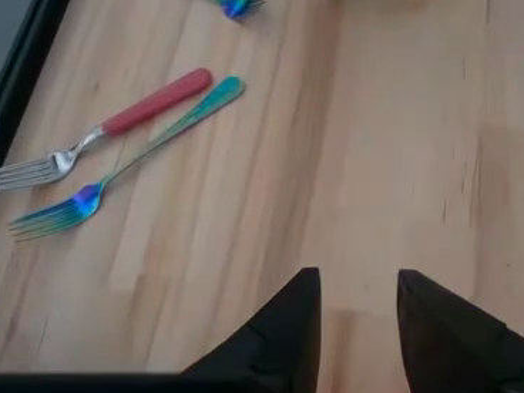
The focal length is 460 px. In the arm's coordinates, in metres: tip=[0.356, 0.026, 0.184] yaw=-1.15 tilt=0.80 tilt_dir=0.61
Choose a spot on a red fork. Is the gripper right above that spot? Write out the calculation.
Red fork: pixel (103, 134)
Where the gripper would land: (403, 375)
Offset right in the picture: about -0.228 m
Offset up in the picture: about 0.186 m
Picture right, in the arm's axes = (cos(yaw), sin(yaw)) = (cos(-1.15), sin(-1.15)) = (0.408, -0.913)
Picture up, in the arm's axes = (-sin(yaw), cos(yaw)) = (0.913, 0.408)
Move = offset right * picture right + offset up * picture up = -0.228 * (0.408, -0.913) + 0.186 * (0.913, 0.408) = (0.077, 0.284) m
New position = tip + move = (0.356, 0.026) + (0.077, 0.284) = (0.433, 0.310) m
Length of the move = sqrt(0.077^2 + 0.284^2) = 0.294 m
Lined up (within 0.02 m)? 0.294 >= 0.02, so no
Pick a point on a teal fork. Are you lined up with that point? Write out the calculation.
Teal fork: pixel (88, 200)
Where the gripper would land: (403, 375)
Offset right in the picture: about -0.232 m
Offset up in the picture: about 0.130 m
Picture right, in the arm's axes = (cos(yaw), sin(yaw)) = (cos(-1.15), sin(-1.15)) = (0.408, -0.913)
Picture up, in the arm's axes = (-sin(yaw), cos(yaw)) = (0.913, 0.408)
Move = offset right * picture right + offset up * picture up = -0.232 * (0.408, -0.913) + 0.130 * (0.913, 0.408) = (0.024, 0.265) m
New position = tip + move = (0.356, 0.026) + (0.024, 0.265) = (0.380, 0.291) m
Length of the move = sqrt(0.024^2 + 0.265^2) = 0.266 m
Lined up (within 0.02 m)? 0.266 >= 0.02, so no
